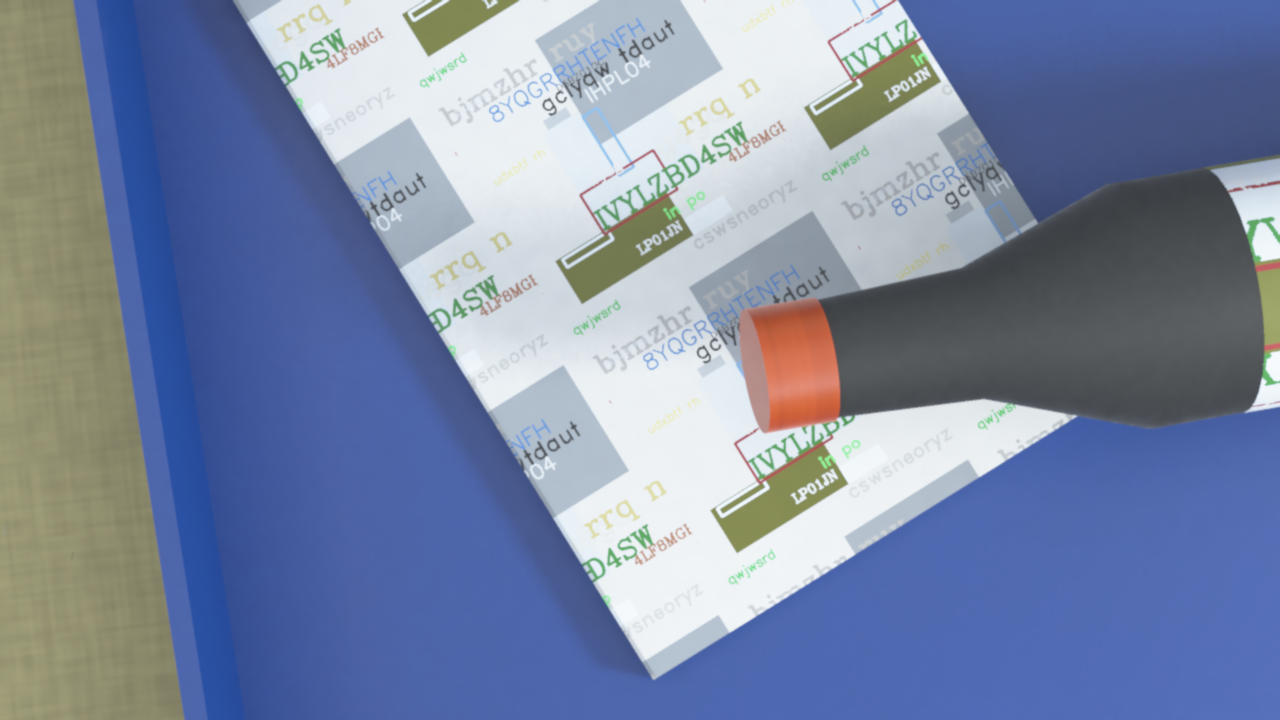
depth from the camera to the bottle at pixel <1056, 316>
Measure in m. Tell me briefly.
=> The bottle at pixel <1056, 316> sits about 0.831 metres away.
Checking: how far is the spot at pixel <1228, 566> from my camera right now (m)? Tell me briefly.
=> I'd estimate 0.901 metres.
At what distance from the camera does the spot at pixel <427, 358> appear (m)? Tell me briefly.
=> Somewhere near 0.905 metres.
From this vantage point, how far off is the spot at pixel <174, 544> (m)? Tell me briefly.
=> About 0.830 metres.
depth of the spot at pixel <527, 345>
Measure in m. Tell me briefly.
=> Maybe 0.892 metres.
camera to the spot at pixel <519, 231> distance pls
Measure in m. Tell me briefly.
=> The depth is 0.894 metres.
